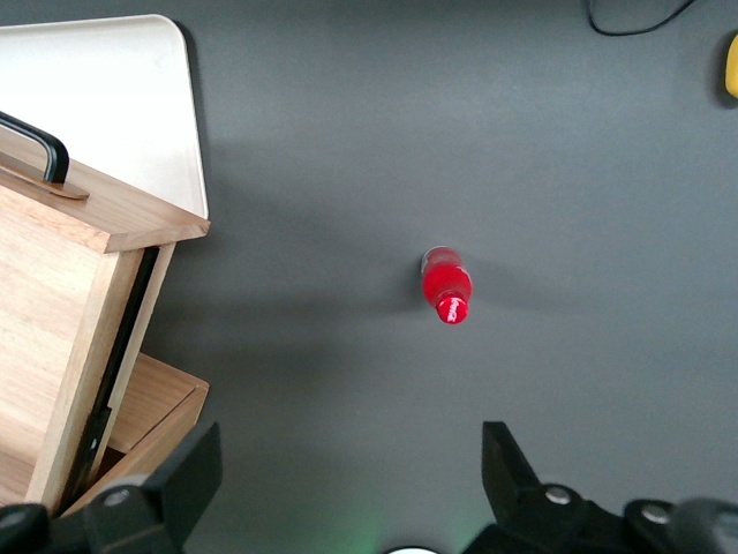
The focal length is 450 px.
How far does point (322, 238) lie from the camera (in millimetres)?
585

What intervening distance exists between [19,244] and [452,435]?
0.560m

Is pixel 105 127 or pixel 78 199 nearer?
pixel 78 199

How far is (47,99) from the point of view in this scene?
56.9 cm

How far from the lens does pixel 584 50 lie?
50.8cm

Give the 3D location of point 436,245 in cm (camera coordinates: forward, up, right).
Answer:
(57.5, 4.1, 8.0)

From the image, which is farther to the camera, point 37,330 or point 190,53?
point 190,53

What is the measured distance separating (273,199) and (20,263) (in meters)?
0.276

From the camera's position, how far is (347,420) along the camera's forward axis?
647 mm

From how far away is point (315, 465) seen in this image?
2.198ft

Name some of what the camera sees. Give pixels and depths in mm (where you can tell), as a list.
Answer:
- drawer (68, 335)
- bottle (446, 286): 422 mm

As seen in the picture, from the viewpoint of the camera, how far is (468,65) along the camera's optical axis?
1.710 ft

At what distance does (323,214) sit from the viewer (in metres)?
0.577

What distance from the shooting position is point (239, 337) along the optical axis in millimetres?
629

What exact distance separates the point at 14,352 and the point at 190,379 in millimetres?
247

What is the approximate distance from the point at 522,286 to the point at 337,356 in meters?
0.268

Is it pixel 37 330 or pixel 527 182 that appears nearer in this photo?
pixel 37 330

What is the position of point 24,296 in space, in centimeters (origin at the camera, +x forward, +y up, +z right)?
(40.7, -1.7, -32.4)
